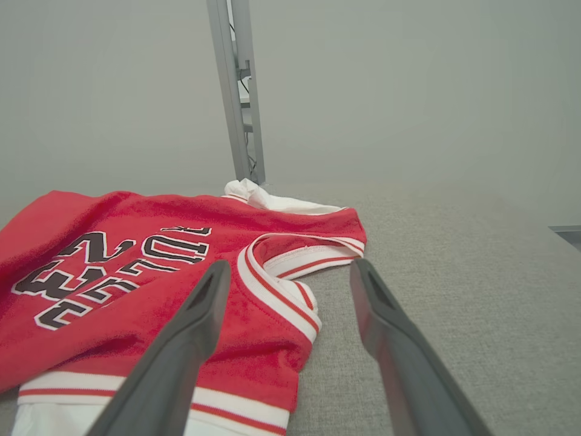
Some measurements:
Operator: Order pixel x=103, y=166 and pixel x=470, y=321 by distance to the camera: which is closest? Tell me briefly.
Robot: Pixel x=470, y=321.
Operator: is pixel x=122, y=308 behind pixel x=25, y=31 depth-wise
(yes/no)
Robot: No.
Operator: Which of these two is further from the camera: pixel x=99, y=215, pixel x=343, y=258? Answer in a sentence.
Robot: Pixel x=99, y=215 lies farther out.
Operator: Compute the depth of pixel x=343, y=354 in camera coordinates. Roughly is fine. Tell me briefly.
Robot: Depth: 18 centimetres.
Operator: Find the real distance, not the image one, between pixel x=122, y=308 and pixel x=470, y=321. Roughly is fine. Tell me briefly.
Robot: 22 centimetres or so.
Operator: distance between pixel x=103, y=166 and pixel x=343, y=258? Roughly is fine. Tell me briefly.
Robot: roughly 66 centimetres
